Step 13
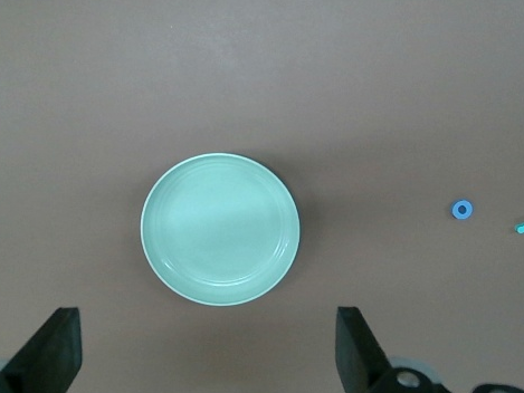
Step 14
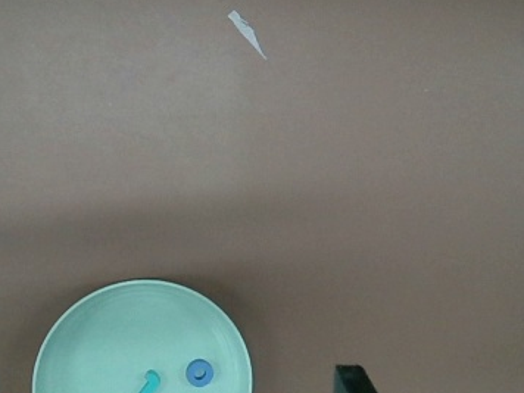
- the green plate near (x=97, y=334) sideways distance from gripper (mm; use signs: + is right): -88
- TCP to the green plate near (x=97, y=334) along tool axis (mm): 352
